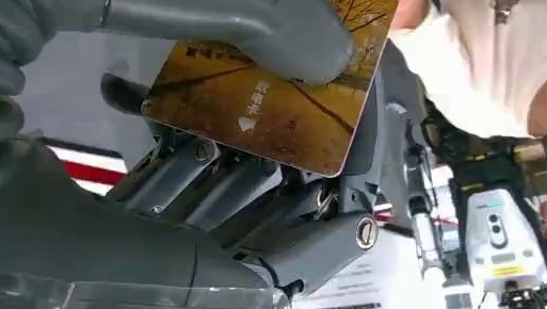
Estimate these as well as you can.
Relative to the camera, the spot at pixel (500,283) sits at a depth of 1.72 meters.
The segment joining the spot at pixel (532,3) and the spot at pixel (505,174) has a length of 1.31 meters.
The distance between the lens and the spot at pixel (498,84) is 0.71 meters.
